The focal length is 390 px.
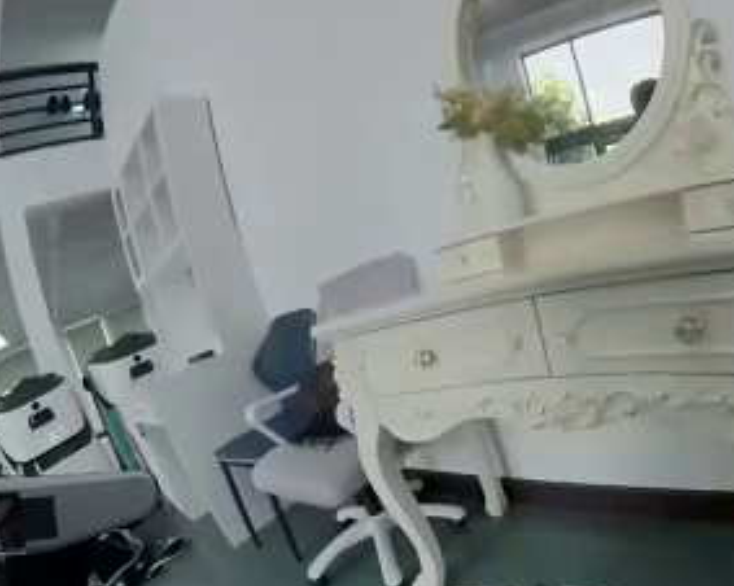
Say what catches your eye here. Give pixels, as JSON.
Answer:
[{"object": "oval mirror", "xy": [564, 29]}]

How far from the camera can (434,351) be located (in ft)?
2.01

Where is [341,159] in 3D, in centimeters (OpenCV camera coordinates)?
(-9.1, -41.2, 129.3)

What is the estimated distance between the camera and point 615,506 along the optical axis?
0.81 m

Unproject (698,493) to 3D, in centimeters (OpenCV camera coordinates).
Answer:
(79.1, 47.4, 63.4)

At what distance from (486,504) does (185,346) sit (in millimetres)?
1806

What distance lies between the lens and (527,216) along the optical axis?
81.6 centimetres

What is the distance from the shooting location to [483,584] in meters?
0.80

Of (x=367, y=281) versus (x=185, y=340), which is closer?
(x=367, y=281)

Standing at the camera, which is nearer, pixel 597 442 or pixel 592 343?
pixel 592 343

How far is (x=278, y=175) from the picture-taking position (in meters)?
1.56

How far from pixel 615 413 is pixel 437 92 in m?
0.81

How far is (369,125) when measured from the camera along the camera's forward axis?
1175 millimetres

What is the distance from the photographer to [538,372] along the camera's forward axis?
0.50 metres

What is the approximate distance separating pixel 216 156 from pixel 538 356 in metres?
1.77

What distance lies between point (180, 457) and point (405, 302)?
133.2cm

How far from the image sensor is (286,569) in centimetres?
122.2

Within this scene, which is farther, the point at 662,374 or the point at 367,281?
the point at 367,281
